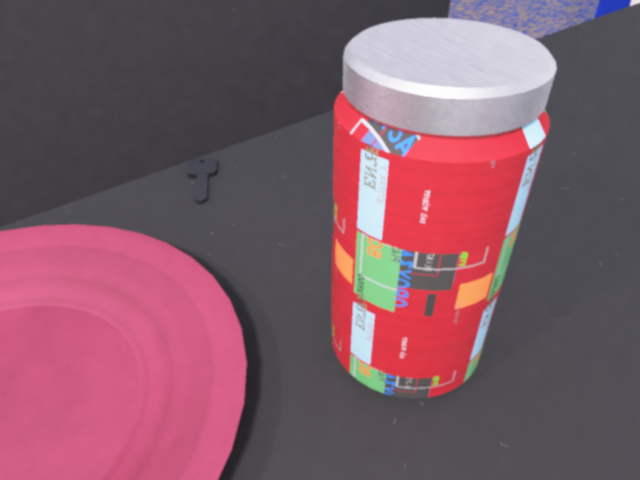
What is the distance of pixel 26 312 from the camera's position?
0.262 metres

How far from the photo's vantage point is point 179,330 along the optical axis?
242 millimetres

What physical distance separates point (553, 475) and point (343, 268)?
11.4 cm

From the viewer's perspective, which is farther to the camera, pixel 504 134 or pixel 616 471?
pixel 616 471

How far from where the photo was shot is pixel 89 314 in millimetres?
261

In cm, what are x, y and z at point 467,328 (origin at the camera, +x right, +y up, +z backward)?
(5.6, -3.4, -19.8)

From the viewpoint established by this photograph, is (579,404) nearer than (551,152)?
Yes

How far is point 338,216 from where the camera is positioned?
0.620ft

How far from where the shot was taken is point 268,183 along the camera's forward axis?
35.9cm

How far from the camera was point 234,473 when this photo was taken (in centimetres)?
20.2

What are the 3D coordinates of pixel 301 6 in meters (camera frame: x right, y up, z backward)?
(-0.028, 0.350, -0.780)

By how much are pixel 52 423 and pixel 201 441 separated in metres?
0.069

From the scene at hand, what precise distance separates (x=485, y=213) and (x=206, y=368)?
13.3 centimetres

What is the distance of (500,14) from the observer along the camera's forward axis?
2.840m

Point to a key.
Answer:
[202,176]

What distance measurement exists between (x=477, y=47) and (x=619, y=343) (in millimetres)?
170

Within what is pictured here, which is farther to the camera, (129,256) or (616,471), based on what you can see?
(129,256)

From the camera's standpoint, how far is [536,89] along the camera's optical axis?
5.64 inches
